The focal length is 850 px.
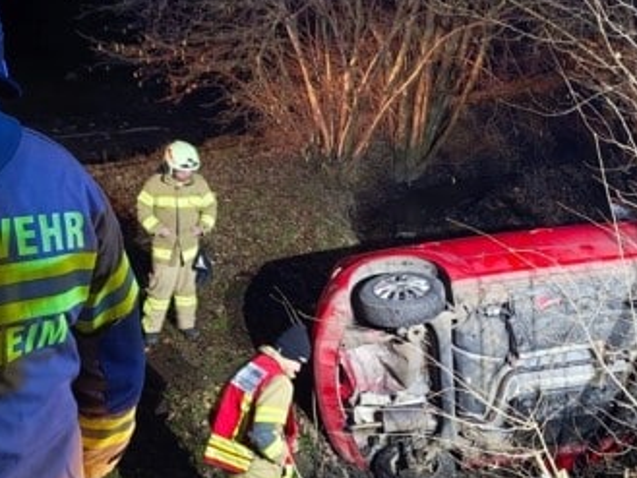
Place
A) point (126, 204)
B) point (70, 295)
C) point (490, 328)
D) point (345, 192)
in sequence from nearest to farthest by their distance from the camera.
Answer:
point (70, 295), point (490, 328), point (126, 204), point (345, 192)

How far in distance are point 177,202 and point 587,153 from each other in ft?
24.0

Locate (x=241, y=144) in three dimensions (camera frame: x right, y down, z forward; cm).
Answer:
(-97, -120, 1080)

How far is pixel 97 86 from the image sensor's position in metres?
14.7

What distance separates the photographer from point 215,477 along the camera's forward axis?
6030 millimetres

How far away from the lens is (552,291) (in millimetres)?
5540

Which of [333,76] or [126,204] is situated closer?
[126,204]

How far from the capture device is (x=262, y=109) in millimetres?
10902

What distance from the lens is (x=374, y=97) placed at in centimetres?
1102

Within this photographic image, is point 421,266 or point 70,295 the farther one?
point 421,266

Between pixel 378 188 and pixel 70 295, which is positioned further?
pixel 378 188

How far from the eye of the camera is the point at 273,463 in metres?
4.83

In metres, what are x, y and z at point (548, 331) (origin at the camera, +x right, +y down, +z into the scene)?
(1.53, 0.62, 5.60)

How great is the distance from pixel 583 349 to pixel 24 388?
4.71 metres

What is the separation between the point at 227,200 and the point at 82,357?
7513mm

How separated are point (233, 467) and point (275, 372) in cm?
58

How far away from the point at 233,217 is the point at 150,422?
3.24 metres

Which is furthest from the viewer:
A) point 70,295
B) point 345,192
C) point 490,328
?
point 345,192

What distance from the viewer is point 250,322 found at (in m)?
7.67

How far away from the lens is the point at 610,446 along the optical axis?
586 cm

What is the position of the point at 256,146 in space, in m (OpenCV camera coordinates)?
(-0.77, -1.18, 10.81)

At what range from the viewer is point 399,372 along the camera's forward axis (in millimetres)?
5792

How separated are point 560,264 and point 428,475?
1713 millimetres
